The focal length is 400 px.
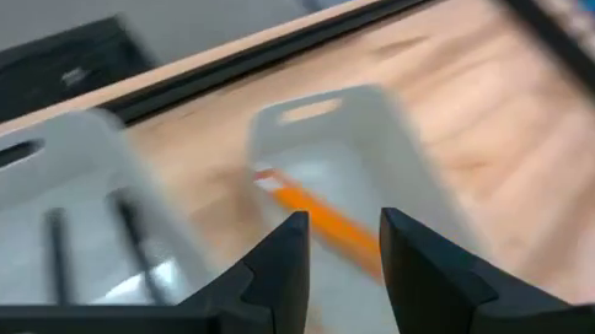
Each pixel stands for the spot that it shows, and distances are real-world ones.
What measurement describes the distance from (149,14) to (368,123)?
1330 millimetres

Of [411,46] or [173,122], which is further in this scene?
[411,46]

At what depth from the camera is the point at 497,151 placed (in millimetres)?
471

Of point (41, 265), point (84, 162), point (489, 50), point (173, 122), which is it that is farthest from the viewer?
point (489, 50)

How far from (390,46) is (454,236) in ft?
0.89

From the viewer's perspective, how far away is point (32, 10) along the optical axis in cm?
132.7

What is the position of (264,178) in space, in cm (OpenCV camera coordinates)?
(-2.4, 0.8, 29.5)

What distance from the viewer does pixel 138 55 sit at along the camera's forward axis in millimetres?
685

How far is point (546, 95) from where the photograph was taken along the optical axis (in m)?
0.55

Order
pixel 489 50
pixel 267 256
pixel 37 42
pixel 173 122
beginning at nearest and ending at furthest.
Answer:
pixel 267 256 → pixel 173 122 → pixel 489 50 → pixel 37 42

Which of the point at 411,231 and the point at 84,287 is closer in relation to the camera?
the point at 411,231

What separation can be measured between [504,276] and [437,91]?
17.89 inches

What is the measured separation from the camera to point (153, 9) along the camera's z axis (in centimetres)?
145.4

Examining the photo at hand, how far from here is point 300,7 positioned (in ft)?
5.45

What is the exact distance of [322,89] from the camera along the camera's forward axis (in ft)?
1.41

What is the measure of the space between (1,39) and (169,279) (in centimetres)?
135.8

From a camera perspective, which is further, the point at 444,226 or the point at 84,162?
the point at 444,226

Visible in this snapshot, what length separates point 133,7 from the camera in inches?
56.42

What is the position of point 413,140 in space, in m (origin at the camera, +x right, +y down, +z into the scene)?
(0.099, -0.023, 0.336)

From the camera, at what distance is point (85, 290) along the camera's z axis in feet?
0.93

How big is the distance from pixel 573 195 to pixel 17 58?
81.9 centimetres

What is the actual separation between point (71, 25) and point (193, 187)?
1.30 metres

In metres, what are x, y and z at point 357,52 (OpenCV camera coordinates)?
(0.072, -0.138, 0.473)
